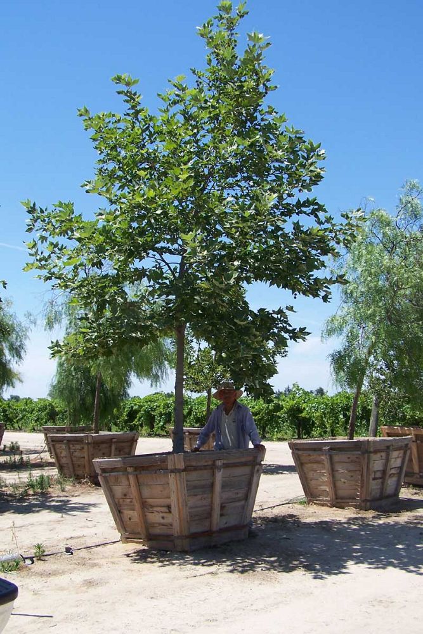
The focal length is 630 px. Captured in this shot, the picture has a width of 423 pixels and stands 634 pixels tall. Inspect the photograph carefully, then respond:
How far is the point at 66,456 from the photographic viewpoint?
1341 cm

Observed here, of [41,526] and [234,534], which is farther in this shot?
[41,526]

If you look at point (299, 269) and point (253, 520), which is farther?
point (253, 520)

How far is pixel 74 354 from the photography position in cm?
854

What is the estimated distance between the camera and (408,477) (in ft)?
38.4

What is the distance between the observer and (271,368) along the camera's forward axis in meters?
7.90

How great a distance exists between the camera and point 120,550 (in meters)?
7.36

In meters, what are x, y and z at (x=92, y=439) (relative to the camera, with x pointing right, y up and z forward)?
(-2.46, -2.53, 13.09)

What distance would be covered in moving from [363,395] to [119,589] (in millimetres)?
9323

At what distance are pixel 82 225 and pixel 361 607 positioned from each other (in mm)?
5174

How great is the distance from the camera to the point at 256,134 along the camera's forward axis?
8055 mm

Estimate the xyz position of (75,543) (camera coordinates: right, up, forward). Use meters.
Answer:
(-1.69, -2.81, 7.85)

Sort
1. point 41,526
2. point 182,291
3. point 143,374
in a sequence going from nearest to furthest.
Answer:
1. point 182,291
2. point 41,526
3. point 143,374

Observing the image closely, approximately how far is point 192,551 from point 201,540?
0.17 metres

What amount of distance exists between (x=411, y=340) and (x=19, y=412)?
34.5m

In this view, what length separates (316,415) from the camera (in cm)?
2725

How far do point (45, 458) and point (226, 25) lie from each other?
609 inches

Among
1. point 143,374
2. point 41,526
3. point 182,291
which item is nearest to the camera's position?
point 182,291

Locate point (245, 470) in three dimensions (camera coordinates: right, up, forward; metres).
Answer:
(0.40, -1.83, 7.54)

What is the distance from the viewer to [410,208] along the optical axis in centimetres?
1312

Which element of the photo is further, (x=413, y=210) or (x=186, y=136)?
(x=413, y=210)

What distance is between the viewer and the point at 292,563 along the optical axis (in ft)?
21.8

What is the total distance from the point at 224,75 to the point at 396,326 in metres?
5.91
